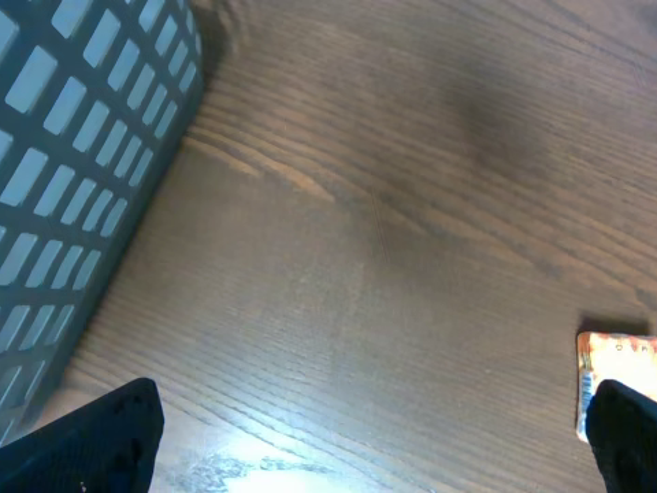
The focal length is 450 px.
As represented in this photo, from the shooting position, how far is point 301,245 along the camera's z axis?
342mm

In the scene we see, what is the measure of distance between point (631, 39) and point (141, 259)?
440 millimetres

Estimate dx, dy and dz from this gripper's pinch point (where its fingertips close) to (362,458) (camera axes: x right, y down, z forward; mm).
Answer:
(15, 116, 218)

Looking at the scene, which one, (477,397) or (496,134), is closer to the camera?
(477,397)

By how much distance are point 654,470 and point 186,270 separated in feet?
1.049

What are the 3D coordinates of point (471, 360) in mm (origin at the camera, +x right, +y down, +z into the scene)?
(105, 84, 318)

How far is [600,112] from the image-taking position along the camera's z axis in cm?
34.3

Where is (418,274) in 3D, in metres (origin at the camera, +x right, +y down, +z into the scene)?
(0.068, 0.021, 0.332)

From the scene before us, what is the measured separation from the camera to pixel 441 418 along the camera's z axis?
31.3 centimetres

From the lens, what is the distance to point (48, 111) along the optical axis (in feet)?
0.670

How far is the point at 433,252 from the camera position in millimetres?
333

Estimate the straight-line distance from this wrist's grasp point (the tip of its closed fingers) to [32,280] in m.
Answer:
0.220

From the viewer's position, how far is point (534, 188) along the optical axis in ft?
1.103

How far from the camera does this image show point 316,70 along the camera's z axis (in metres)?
0.367

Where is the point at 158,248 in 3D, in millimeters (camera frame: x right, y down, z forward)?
(-127, 2, 350)

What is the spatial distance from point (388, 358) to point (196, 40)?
25.8 cm

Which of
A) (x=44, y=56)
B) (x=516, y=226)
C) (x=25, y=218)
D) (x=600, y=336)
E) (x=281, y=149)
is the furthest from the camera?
(x=281, y=149)

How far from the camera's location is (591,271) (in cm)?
32.2

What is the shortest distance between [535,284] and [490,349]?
61mm

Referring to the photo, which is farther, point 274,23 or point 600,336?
point 274,23

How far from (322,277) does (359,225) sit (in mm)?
49

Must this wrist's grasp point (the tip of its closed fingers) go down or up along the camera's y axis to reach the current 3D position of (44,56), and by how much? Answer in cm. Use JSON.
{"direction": "up", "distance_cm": 11.1}

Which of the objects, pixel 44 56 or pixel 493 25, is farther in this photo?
pixel 493 25

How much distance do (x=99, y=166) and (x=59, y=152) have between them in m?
0.035

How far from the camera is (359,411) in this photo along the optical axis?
12.52 inches

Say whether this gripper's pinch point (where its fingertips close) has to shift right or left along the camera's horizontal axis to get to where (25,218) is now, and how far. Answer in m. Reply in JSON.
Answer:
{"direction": "left", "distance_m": 0.149}

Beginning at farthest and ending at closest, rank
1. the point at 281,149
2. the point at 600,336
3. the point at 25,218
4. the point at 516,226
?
the point at 281,149 → the point at 516,226 → the point at 600,336 → the point at 25,218
